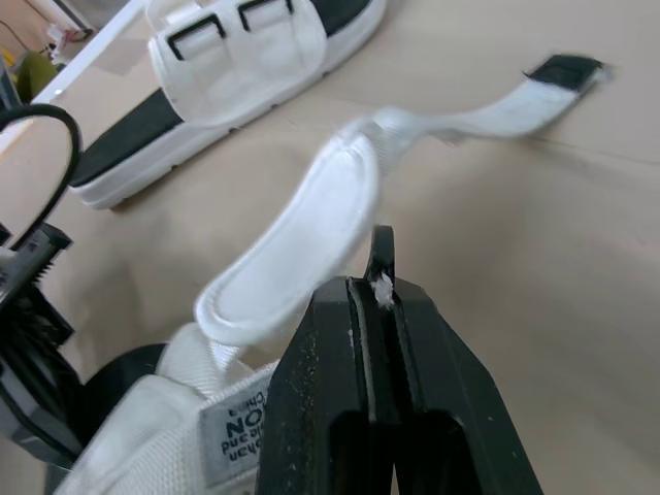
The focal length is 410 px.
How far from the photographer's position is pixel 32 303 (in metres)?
0.195

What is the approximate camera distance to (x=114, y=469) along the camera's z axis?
0.367 ft

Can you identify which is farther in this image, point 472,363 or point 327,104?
point 327,104

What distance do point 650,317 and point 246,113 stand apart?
0.237 meters

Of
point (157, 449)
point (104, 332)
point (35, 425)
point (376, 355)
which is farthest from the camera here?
point (104, 332)

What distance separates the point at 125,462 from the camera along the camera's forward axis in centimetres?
11.1

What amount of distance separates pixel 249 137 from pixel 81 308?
0.157 meters

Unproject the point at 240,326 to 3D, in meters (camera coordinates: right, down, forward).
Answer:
(-0.026, 0.023, 0.116)

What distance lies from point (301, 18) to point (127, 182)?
0.158 metres

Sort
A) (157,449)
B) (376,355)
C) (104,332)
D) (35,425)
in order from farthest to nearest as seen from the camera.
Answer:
(104,332)
(35,425)
(157,449)
(376,355)

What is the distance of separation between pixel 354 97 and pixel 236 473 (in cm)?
21.1

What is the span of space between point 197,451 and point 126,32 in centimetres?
62.6

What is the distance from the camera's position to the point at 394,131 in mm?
131

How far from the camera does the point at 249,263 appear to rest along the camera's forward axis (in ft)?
0.449

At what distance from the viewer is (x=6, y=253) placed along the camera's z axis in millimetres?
181

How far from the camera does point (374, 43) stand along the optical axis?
0.850 feet

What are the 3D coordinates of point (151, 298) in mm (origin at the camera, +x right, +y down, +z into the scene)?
(-104, 29, 231)

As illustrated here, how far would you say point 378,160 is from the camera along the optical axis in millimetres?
124

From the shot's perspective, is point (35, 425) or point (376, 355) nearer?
point (376, 355)

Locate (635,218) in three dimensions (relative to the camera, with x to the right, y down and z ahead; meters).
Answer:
(0.106, -0.011, 0.136)

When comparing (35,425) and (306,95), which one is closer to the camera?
(35,425)

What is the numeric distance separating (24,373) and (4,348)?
0.015m

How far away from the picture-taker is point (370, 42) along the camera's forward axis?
0.858 feet
